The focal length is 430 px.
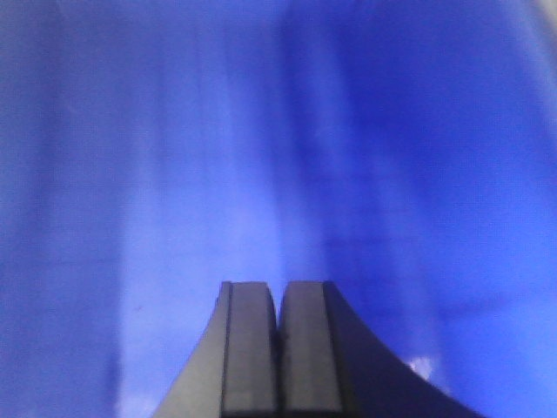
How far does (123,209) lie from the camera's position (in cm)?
34.8

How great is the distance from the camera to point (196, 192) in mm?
367

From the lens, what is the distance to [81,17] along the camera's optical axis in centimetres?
40.7

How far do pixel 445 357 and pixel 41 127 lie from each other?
36.8 cm

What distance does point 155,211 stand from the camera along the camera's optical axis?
0.352 m

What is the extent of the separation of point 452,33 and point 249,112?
7.25 inches

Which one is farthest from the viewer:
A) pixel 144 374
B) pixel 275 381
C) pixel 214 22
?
pixel 214 22

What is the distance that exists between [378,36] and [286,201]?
0.670 feet

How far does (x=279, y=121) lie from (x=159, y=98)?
0.113 metres

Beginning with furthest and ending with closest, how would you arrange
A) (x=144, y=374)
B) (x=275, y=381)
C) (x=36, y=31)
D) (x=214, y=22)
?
(x=214, y=22) → (x=36, y=31) → (x=144, y=374) → (x=275, y=381)

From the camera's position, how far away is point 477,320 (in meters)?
0.306

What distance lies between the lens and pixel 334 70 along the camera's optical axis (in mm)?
451

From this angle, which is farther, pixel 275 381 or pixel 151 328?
pixel 151 328

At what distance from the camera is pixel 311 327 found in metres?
0.089

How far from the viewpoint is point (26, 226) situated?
1.076ft

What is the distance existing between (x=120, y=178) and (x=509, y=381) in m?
0.319

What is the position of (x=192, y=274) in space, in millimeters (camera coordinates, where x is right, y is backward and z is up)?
(-66, -336, -63)

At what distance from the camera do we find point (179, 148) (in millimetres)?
381

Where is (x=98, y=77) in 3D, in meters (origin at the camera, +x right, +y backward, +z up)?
(-0.163, -0.394, 0.105)

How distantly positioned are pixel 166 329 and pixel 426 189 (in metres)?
0.235

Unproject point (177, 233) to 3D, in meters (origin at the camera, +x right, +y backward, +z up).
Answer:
(-0.081, -0.347, -0.032)

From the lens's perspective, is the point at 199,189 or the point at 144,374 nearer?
the point at 144,374
